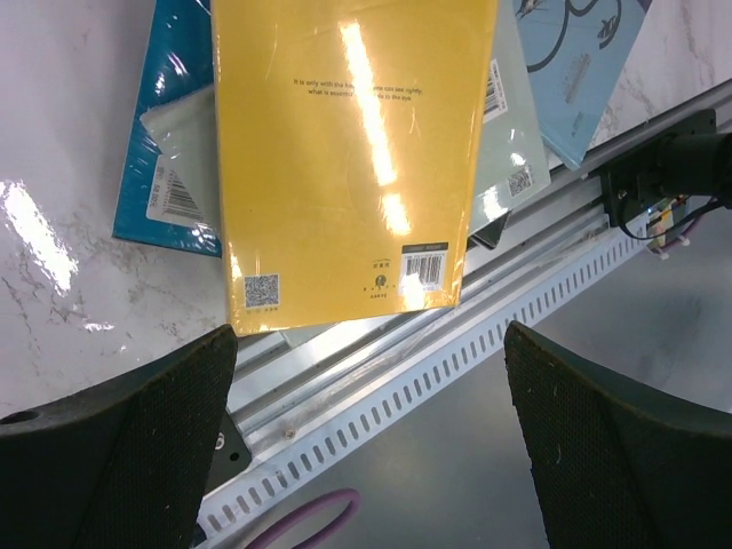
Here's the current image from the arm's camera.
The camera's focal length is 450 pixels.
After rotating the frame by 180°, which direction from the bright blue book at (x=575, y=40), left or right, would you look to find the yellow book at (x=349, y=100)? Right.
Which way should the bright blue book at (x=575, y=40) be pushed to move it toward the nearest side edge of the photo, left or right? Right.
